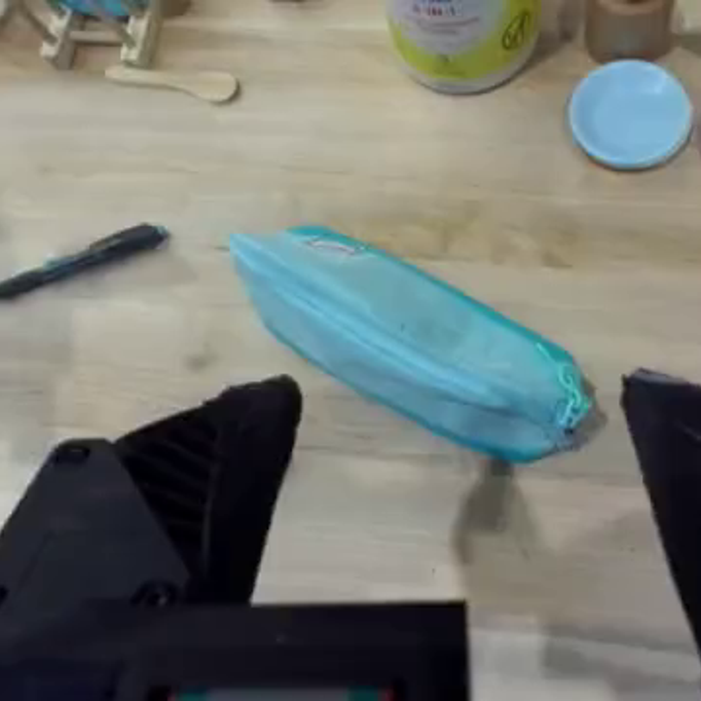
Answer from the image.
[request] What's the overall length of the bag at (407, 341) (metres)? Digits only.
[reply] 0.238
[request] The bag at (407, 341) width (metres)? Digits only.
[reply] 0.082
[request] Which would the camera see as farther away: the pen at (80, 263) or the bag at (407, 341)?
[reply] pen
